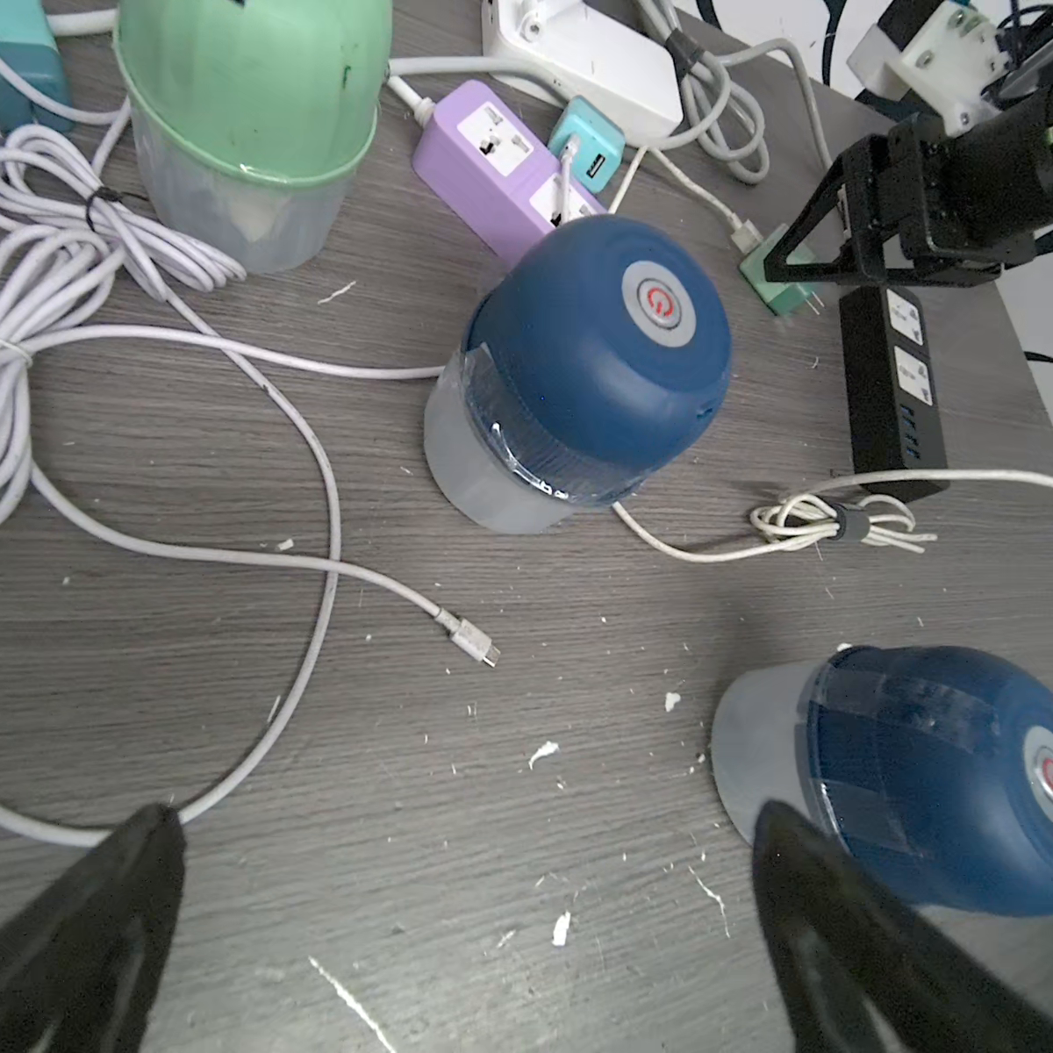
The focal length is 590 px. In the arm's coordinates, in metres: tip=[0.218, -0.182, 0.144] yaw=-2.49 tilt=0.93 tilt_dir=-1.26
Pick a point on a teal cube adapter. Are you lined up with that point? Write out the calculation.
Teal cube adapter: at (586, 122)
Going straight down, the gripper lands at: (296, 797)
Error right in the picture ~ 0.120 m
Error up in the picture ~ 0.322 m
Picture right, in the arm's axes = (cos(yaw), sin(yaw)) = (cos(-2.49), sin(-2.49)) = (-0.795, -0.606)
Picture up, in the arm's axes = (-sin(yaw), cos(yaw)) = (0.606, -0.795)
Move = error right * picture right + error up * picture up = 0.120 * (-0.795, -0.606) + 0.322 * (0.606, -0.795) = (0.100, -0.329) m
Goal = tip + move = (0.218, -0.182) + (0.100, -0.329) = (0.318, -0.511) m
Distance to move = sqrt(0.100**2 + (-0.329)**2) = 0.344 m
Lined up (within 0.02 m)? 0.344 >= 0.02, so no
